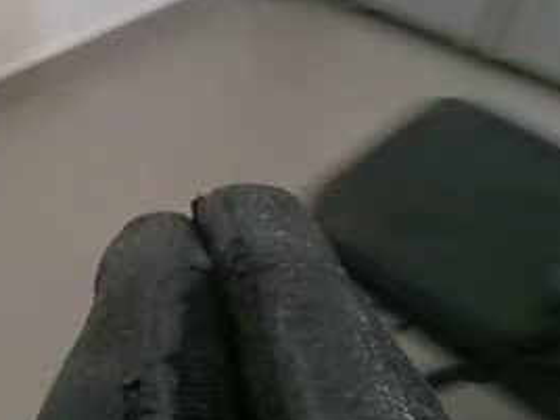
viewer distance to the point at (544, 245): 86.0 centimeters
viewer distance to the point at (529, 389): 83.3 centimeters
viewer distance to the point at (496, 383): 83.3 centimeters
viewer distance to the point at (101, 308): 8.1 centimeters
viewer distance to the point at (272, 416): 6.5 centimeters
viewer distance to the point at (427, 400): 6.9 centimeters
